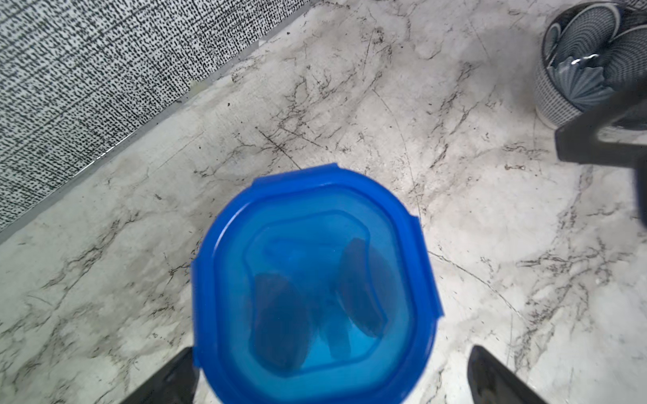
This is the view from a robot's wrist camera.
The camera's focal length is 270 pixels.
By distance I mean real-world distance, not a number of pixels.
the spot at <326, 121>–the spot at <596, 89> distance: 250mm.
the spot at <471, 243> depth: 225mm.
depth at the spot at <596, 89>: 244mm.
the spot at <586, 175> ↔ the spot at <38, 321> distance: 484mm.
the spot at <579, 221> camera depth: 227mm.
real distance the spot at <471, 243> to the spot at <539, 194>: 77mm.
